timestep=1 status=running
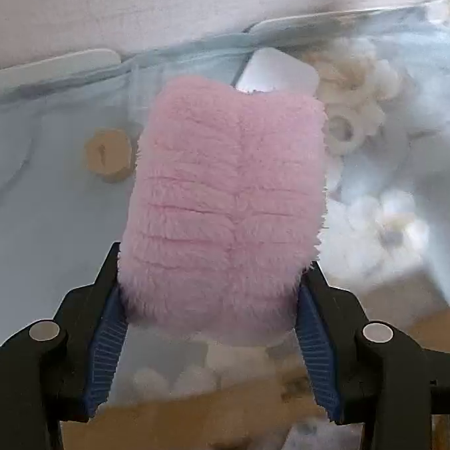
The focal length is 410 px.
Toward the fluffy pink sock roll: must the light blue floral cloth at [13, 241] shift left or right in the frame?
right
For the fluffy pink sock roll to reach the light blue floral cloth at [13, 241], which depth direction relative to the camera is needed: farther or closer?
farther
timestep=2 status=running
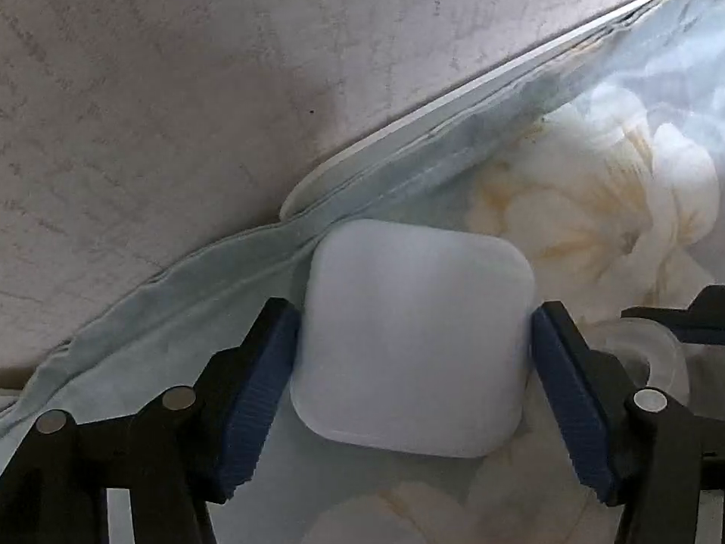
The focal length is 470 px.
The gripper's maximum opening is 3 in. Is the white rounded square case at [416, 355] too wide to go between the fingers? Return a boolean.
false
